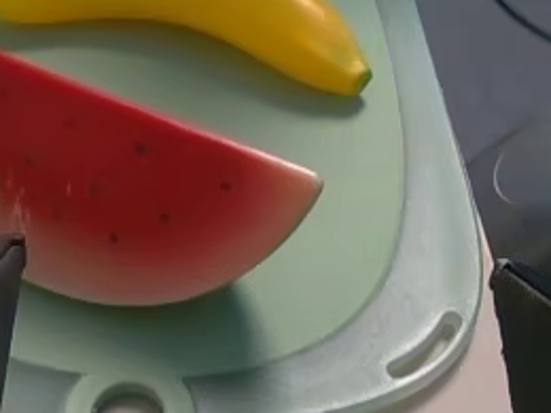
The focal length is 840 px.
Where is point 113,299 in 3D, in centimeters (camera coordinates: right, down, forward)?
(-4.3, 2.5, 21.9)

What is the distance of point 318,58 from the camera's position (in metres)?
0.294

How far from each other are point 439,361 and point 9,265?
14.7 cm

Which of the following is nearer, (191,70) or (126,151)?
(126,151)

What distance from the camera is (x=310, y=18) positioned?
0.974 ft

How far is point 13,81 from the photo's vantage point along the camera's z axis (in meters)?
0.199

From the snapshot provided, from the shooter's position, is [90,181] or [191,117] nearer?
[90,181]

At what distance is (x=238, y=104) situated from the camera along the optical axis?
29.8 cm

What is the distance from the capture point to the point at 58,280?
218 mm

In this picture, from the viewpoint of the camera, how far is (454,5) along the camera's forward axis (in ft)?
5.832

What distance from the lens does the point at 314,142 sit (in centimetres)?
28.6

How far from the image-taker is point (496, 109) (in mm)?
1578

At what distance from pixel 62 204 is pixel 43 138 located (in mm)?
17

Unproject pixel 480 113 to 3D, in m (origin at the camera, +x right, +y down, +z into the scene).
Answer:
(0.367, -0.169, 1.569)

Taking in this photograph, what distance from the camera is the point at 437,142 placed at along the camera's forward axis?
290 millimetres

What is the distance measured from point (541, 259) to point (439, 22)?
139.4cm

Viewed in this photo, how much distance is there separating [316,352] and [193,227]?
56 mm

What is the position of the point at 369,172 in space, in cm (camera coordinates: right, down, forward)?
(3.0, -1.1, 27.7)

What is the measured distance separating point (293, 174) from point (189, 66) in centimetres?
13.5

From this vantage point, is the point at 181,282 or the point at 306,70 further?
the point at 306,70

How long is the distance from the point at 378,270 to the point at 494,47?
1.526 m
